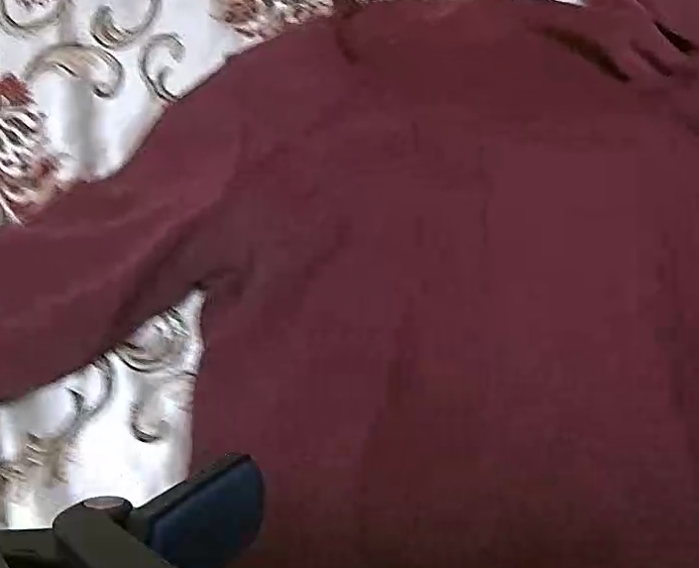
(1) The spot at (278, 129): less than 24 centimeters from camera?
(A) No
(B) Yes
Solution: A
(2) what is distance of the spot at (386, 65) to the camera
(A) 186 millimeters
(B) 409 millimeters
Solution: B
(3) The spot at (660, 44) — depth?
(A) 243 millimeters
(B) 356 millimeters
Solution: B
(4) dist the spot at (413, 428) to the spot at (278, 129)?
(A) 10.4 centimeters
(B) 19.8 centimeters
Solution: B
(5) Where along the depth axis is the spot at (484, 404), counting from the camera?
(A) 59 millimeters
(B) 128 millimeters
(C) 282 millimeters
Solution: C
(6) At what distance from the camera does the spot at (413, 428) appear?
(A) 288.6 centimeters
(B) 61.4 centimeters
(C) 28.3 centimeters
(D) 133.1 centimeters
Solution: C
